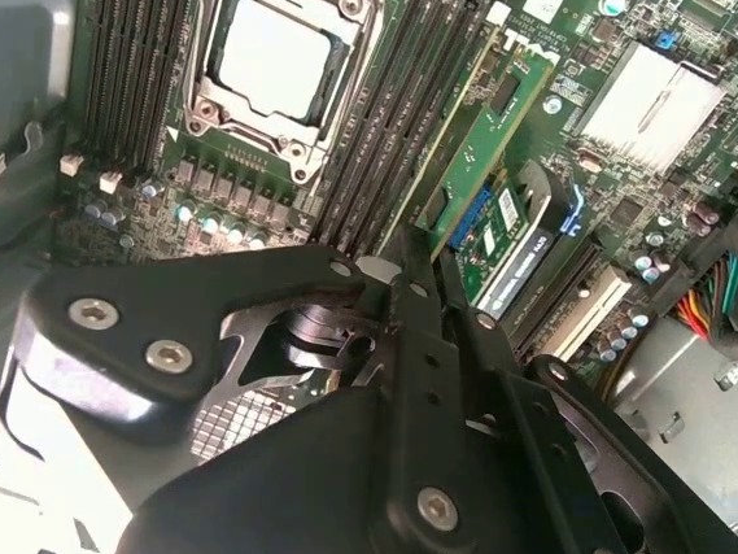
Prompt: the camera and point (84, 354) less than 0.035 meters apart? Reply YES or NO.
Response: NO

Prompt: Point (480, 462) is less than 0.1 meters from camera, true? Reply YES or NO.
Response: YES

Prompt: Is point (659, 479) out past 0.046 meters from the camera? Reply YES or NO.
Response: YES

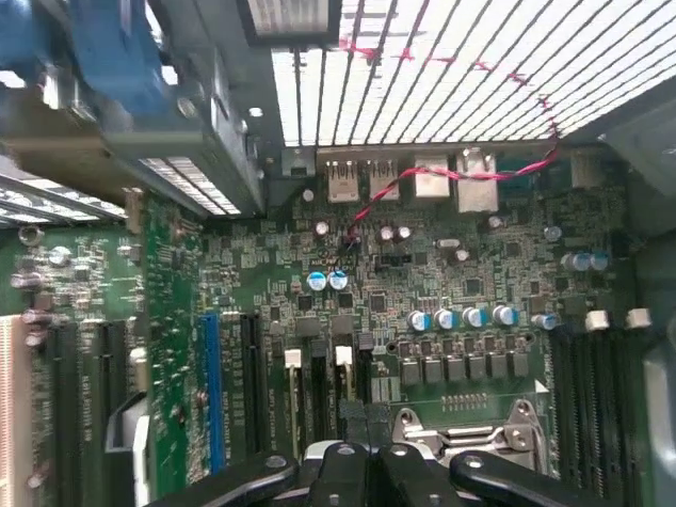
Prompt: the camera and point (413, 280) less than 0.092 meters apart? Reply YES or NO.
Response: NO

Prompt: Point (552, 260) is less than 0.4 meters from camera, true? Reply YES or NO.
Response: YES

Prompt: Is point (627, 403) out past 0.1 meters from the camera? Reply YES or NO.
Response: YES

